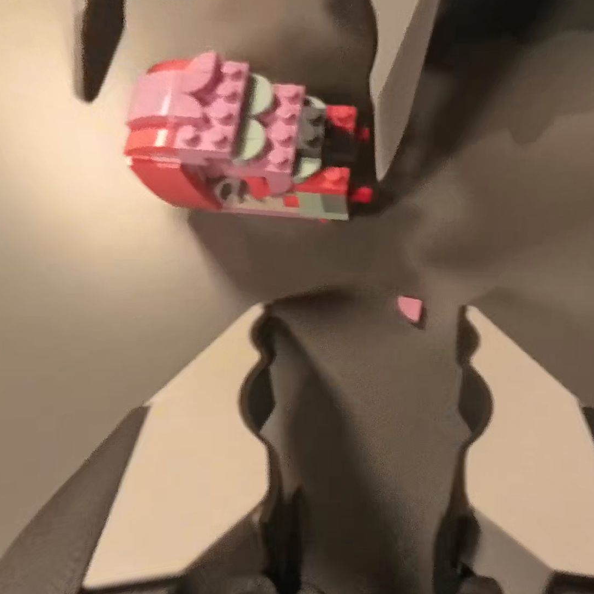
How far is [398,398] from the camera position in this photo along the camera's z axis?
0.140 m

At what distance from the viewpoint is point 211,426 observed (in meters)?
0.088

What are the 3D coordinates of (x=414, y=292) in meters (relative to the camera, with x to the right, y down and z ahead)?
(0.044, 0.000, 0.154)

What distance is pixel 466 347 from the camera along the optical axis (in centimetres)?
12.2

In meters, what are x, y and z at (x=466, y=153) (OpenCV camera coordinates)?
(0.070, -0.055, 0.175)

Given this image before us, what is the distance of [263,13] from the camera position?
8.57 inches

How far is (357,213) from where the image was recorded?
17.1 cm

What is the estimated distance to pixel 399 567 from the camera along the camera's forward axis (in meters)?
0.119

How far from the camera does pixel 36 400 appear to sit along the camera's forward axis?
0.518ft

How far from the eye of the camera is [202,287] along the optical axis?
167 mm

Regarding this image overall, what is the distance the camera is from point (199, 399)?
3.78 inches
